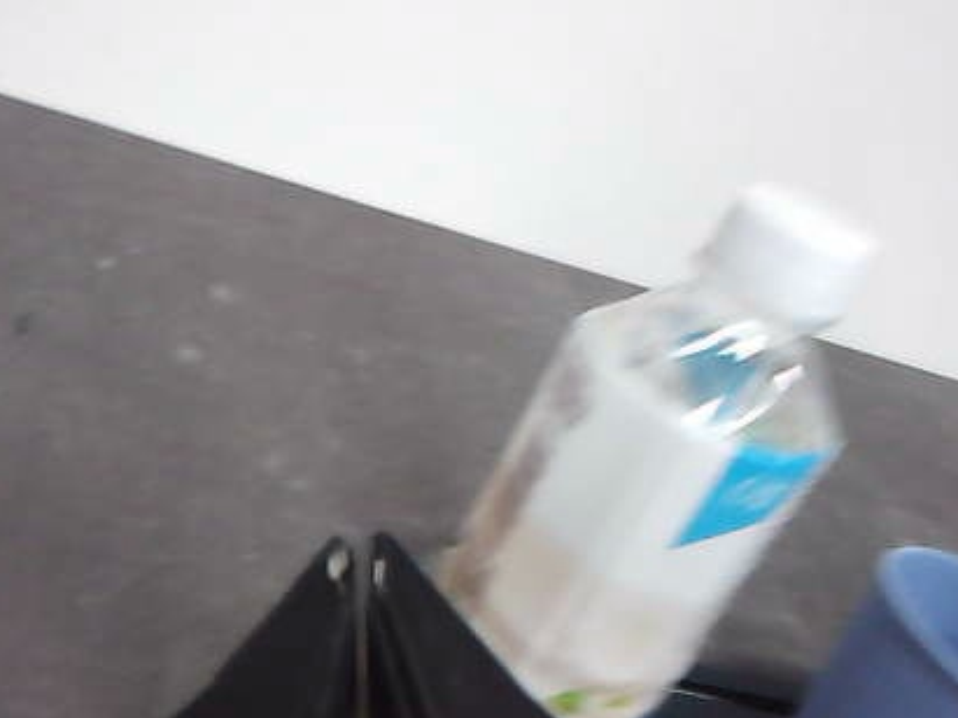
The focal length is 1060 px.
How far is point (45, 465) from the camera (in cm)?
39.8
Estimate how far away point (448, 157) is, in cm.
75.4
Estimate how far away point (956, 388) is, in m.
0.89
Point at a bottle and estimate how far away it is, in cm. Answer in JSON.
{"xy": [674, 434], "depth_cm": 22.0}
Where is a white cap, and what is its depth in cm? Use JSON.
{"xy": [789, 255], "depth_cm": 21.8}
